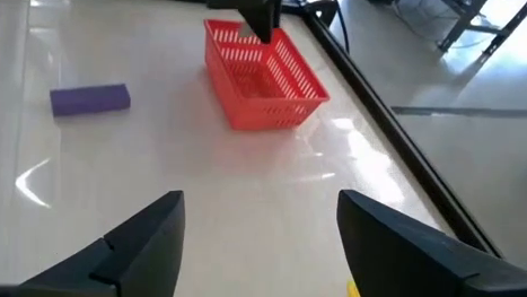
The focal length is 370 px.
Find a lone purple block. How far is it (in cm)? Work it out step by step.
Position in the image: (89, 99)
Endpoints: (50, 103), (130, 96)
Size in pixels = sqrt((130 - 50)^2 + (103 - 96)^2) = 80 px
Physical size: about 7.5 cm
Depth = focal length * physical size / size in pixels = 370 * 7.5 / 80 = 34.7 cm
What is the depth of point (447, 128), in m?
2.141
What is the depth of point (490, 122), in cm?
232.1
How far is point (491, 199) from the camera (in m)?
1.799
